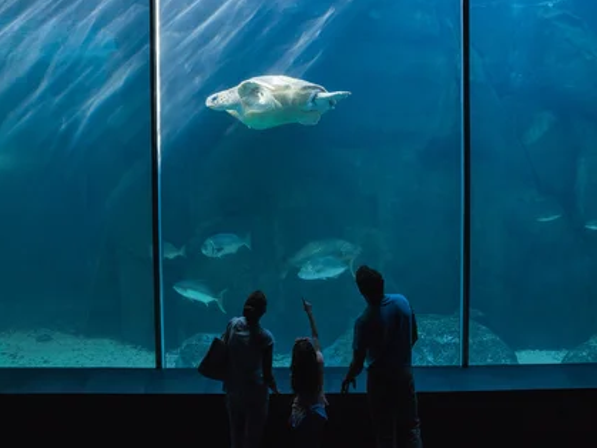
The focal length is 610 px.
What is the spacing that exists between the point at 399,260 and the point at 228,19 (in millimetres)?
5812

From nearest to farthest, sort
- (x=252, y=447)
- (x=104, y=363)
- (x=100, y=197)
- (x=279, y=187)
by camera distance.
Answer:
(x=252, y=447)
(x=104, y=363)
(x=279, y=187)
(x=100, y=197)

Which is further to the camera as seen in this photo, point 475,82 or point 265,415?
point 475,82

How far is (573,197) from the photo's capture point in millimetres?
12561

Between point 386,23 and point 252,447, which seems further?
point 386,23

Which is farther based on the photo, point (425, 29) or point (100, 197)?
point (100, 197)

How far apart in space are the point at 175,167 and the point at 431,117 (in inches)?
205

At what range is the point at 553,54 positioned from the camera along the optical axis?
40.7ft

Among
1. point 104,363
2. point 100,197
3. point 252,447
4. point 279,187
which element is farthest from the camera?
point 100,197

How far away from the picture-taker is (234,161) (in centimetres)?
1176

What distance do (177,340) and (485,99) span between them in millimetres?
8405

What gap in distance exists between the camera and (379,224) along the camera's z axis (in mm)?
11881

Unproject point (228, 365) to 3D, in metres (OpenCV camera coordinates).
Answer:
(-0.38, 0.78, 3.40)

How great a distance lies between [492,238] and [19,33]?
1013 cm

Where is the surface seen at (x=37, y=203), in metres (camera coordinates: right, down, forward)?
(-6.77, -0.54, 16.38)

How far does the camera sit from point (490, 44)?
511 inches

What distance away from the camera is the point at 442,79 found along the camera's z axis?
1244 centimetres

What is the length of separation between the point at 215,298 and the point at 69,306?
7.16 metres

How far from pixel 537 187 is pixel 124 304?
30.7 feet

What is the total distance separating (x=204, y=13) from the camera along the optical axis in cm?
1146

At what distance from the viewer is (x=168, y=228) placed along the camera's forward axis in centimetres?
1286

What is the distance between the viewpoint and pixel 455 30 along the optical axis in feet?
41.7

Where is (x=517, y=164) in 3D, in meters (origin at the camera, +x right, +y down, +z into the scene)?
(4.67, -1.26, 12.78)
